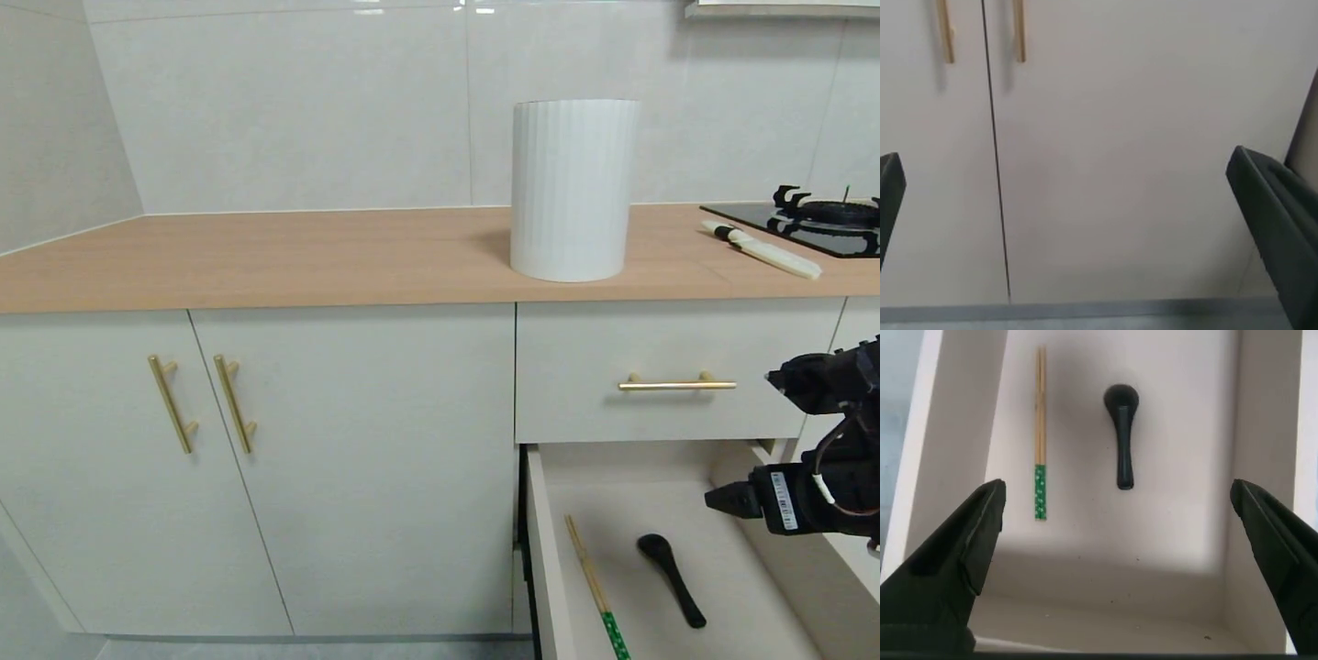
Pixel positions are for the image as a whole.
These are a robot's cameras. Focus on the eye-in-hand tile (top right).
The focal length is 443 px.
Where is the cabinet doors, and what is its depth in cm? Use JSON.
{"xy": [1146, 97], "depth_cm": 56.2}
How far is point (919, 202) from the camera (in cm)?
65.9
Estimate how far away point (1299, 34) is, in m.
0.516
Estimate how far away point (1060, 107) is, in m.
0.567
